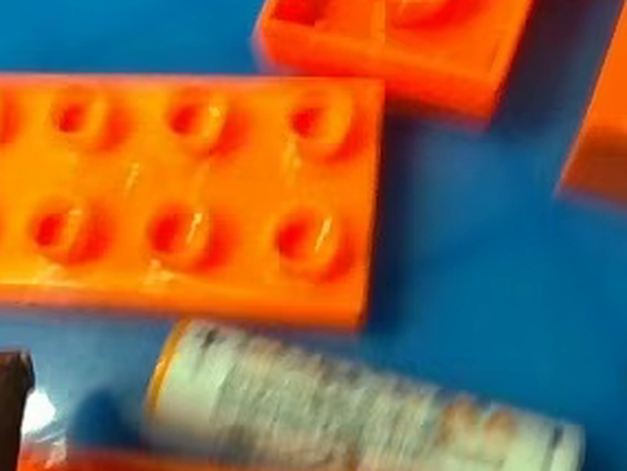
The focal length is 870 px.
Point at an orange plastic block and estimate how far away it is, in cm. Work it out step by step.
Location: (205, 196)
Endpoints: (130, 307), (146, 77)
Apparent size = √((146 − 130)² + (307 − 77)²) = 231 px
Physical size ≈ 3.1 cm
Distance from the camera = focal length × physical size / apparent size = 870 × 3.1 / 231 = 11.7 cm
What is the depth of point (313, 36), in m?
0.11
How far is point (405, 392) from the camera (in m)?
0.10
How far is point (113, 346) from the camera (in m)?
0.12
